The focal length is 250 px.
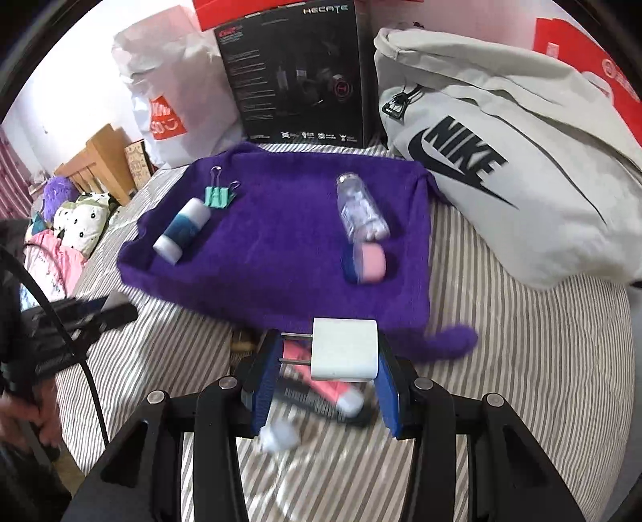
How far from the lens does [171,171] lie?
0.393 meters

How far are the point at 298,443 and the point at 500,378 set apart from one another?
16.8 centimetres

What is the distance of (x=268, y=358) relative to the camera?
93mm

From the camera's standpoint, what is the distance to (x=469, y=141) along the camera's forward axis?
175 mm

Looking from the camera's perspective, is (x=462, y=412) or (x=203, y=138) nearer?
(x=462, y=412)

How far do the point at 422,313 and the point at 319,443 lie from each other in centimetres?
12.0

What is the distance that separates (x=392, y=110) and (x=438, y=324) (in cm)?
24.7

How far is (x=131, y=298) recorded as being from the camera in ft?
0.789

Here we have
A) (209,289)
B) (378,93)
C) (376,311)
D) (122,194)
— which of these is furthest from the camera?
(122,194)

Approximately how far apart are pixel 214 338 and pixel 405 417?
0.621 feet

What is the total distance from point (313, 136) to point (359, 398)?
13.99 inches

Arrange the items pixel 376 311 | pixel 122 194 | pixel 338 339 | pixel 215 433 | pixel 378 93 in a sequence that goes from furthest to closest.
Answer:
pixel 122 194, pixel 378 93, pixel 376 311, pixel 338 339, pixel 215 433

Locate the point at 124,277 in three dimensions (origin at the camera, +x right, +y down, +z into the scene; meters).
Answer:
(-0.247, 0.005, 0.228)

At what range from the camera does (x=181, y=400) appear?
0.215 feet

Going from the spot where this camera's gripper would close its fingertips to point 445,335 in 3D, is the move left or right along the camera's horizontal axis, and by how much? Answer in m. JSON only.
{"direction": "right", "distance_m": 0.077}

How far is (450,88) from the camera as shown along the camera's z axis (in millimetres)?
185

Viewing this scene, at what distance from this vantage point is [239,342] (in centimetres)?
19.0

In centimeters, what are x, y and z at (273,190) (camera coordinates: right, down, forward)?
(-6.6, -10.4, 29.3)

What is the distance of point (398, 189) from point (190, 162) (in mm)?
375

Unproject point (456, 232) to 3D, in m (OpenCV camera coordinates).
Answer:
(0.139, -0.044, 0.235)

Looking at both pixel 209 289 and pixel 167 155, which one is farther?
pixel 167 155

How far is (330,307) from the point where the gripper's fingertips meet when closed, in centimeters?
7.4

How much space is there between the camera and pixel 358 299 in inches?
7.99

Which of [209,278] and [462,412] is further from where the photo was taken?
[209,278]

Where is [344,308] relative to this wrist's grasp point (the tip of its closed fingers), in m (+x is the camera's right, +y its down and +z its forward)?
(0.014, -0.008, 0.072)

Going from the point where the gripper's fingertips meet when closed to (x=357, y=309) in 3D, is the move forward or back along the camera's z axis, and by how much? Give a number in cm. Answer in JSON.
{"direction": "forward", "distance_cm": 7.0}

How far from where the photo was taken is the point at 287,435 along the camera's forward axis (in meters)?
0.140
